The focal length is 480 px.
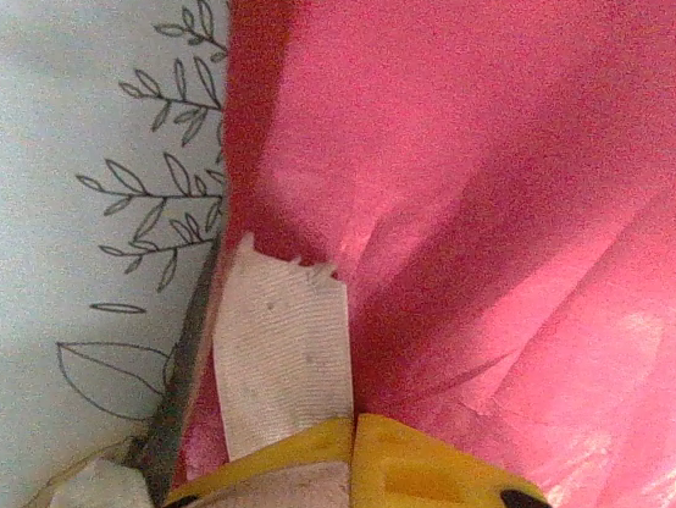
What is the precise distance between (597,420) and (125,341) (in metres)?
0.108

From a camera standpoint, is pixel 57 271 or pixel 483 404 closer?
pixel 57 271

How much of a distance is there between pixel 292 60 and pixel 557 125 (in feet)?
0.151

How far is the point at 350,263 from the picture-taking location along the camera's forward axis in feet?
0.285

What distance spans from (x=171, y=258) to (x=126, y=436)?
0.037 m

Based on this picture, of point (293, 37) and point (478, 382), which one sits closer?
point (293, 37)

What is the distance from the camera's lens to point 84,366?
0.073m

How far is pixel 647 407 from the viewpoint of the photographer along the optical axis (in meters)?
0.113

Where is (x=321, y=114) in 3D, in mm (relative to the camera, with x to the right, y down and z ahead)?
(-3, -21, 73)

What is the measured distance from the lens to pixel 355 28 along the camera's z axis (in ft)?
0.223

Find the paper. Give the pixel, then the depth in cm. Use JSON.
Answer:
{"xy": [497, 205], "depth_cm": 8.6}

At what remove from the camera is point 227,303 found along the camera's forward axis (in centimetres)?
8.5

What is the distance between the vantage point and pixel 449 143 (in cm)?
8.0

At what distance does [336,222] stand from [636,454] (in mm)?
105

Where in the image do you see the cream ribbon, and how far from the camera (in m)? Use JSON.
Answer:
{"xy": [283, 351], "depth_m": 0.088}

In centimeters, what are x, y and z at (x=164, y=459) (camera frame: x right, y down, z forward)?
(-3.1, 3.7, 8.4)

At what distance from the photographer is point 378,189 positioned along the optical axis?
0.268ft

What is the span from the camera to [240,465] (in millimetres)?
72

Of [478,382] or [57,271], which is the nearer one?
[57,271]
